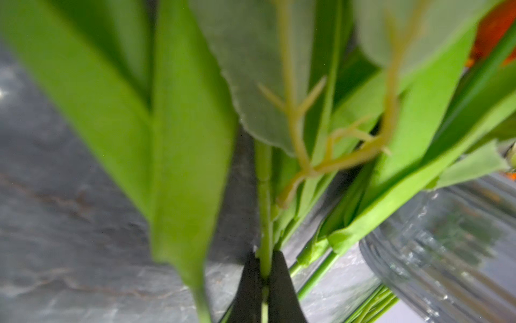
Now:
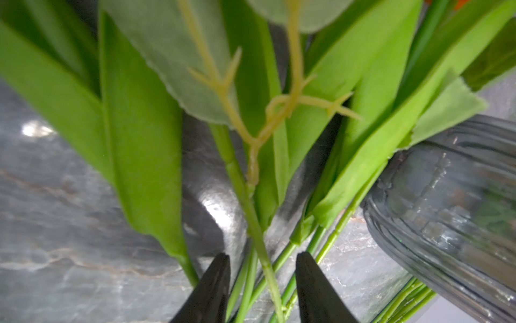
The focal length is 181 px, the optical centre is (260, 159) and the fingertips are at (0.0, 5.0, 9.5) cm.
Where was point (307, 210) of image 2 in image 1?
[320, 233]
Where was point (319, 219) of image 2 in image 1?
[334, 245]
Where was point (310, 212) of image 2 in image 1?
[323, 236]
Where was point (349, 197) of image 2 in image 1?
[368, 229]
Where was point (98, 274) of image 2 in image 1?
[93, 297]
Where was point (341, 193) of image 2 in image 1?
[362, 225]
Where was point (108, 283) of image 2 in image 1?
[102, 307]
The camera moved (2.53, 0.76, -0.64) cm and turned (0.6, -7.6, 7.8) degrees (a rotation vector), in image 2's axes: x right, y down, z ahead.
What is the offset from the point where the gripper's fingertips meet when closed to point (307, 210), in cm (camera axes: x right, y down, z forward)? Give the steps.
Match in image 1: (320, 233)
Lens distortion: small
Corrected for the turn = (320, 233) rotated by (-0.6, 7.6, -7.8) degrees = (359, 229)
Shift in x = 359 - 307 = 52 px
Pixels from centre = 359 - 260 = 99 px
Depth = (focal length · move right - pixels from centre · move ahead) / shift = (181 · 2.53 - 99 · (-0.64)) / 52 = (457.93 - (-63.36)) / 52 = 521.29 / 52 = 10.0 cm
Right of the camera = (x - centre x) · depth / focal length = (307 - 260) · 10.0 / 181 = 2.6 cm
Down from the camera = (y - centre y) · depth / focal length = (210 - 159) · 10.0 / 181 = 2.8 cm
From the fingertips = (right, down, depth) - fingertips = (2.6, 2.8, 10.0) - (0.0, 5.0, 9.5) = (2.6, -2.2, 0.5) cm
Between the fingers? no
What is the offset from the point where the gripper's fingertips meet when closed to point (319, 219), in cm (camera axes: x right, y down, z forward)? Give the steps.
Match in image 1: (334, 245)
Lens distortion: small
Corrected for the turn = (334, 245) rotated by (-0.6, 7.6, -7.8) degrees = (377, 240)
Shift in x = 377 - 319 = 58 px
Pixels from centre = 377 - 260 = 117 px
Depth = (focal length · move right - pixels from centre · move ahead) / shift = (181 · 2.53 - 117 · (-0.64)) / 58 = (457.93 - (-74.88)) / 58 = 532.81 / 58 = 9.2 cm
Right of the camera = (x - centre x) · depth / focal length = (319 - 260) · 9.2 / 181 = 3.0 cm
Down from the camera = (y - centre y) · depth / focal length = (219 - 159) · 9.2 / 181 = 3.0 cm
From the fingertips = (right, down, depth) - fingertips = (3.0, 3.0, 9.2) - (0.0, 5.0, 9.5) = (3.0, -2.0, -0.3) cm
Between the fingers? no
